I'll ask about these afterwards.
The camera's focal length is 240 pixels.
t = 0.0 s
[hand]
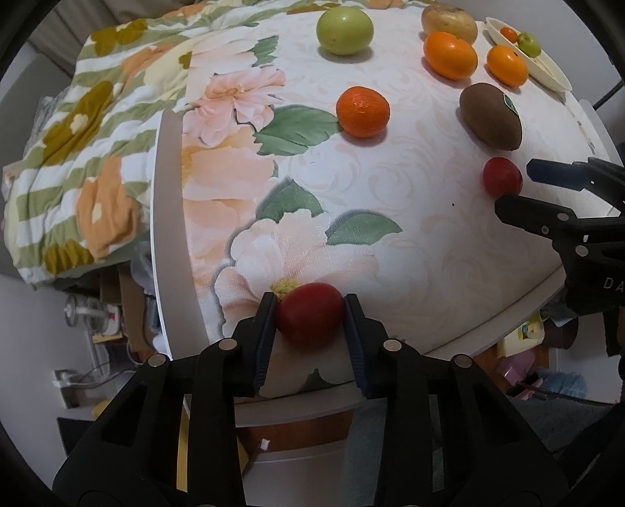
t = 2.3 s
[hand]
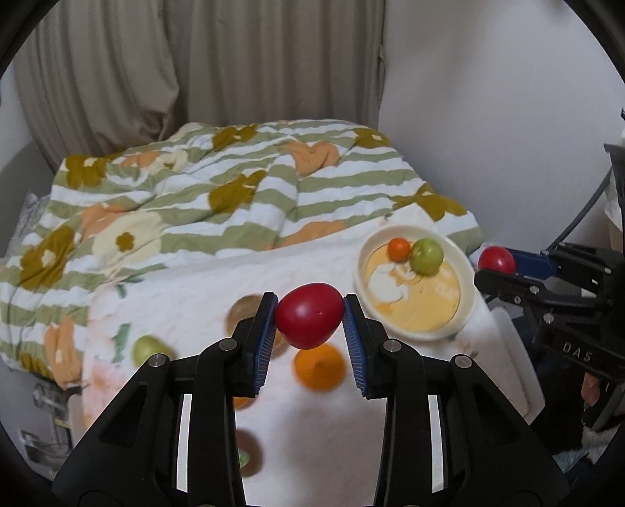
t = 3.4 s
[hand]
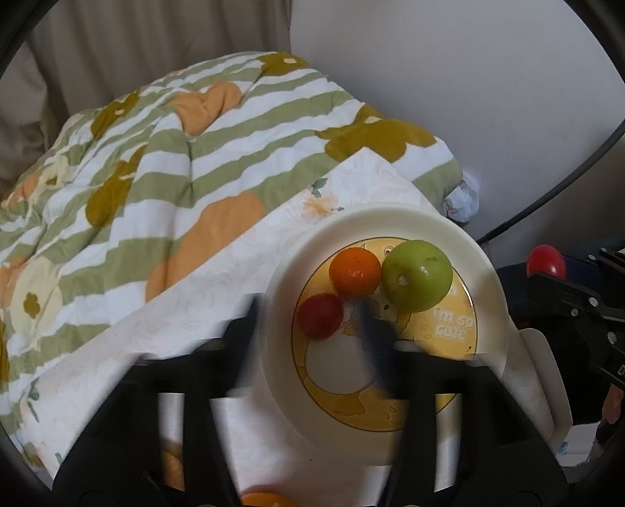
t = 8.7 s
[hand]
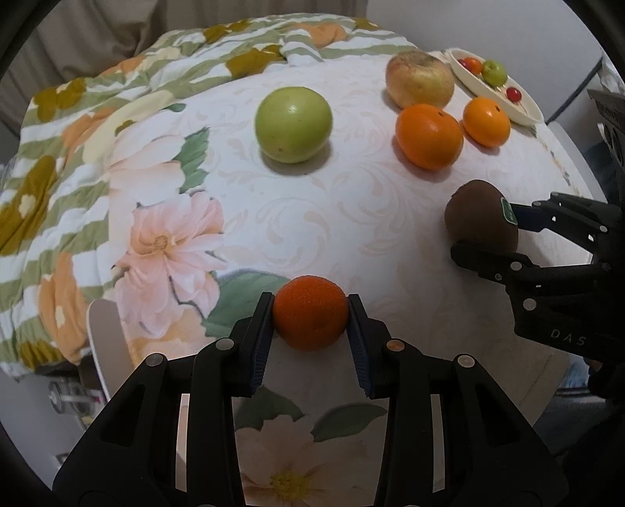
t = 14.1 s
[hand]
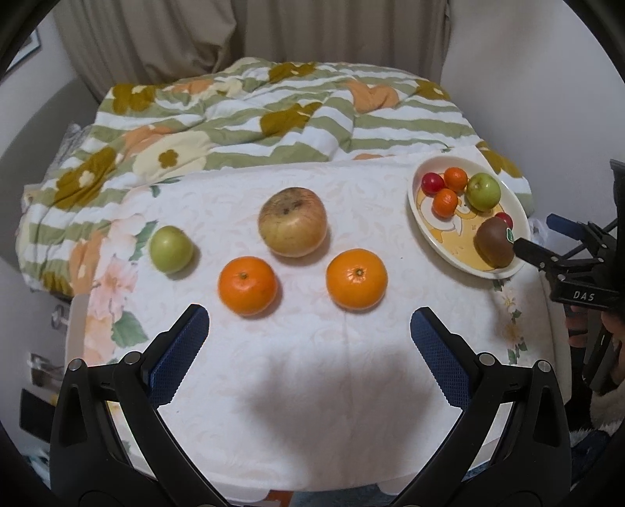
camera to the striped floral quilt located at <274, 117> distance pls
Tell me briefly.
0.655 m or so.
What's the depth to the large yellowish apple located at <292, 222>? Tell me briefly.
0.220 m from the camera.
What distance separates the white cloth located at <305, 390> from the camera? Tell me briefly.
0.195 m, roughly.
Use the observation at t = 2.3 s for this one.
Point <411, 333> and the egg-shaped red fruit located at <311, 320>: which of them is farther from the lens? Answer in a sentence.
Point <411, 333> is the farther one.
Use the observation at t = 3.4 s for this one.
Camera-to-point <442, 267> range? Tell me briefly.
0.144 m.
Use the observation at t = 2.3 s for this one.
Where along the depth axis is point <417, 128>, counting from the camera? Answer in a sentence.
I'd say 0.970 m.
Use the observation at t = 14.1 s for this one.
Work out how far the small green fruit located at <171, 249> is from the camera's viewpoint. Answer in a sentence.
It's roughly 0.228 m from the lens.
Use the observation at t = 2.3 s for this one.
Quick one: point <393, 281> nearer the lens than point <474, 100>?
yep
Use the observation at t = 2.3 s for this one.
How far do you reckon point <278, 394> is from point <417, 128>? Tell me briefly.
roughly 1.153 m
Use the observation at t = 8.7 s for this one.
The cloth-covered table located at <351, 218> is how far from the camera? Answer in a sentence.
It's 0.154 m away.
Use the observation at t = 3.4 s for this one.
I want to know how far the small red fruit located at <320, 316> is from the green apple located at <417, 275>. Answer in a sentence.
My estimate is 0.067 m.
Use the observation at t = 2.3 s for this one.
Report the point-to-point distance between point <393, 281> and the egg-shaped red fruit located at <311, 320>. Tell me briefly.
Around 0.271 m.
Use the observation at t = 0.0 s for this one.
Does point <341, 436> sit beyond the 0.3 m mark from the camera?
yep
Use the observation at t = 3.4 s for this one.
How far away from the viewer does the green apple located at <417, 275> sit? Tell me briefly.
0.143 m.
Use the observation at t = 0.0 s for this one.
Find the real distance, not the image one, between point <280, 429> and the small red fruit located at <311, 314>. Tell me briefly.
Straight line: 0.979 m.
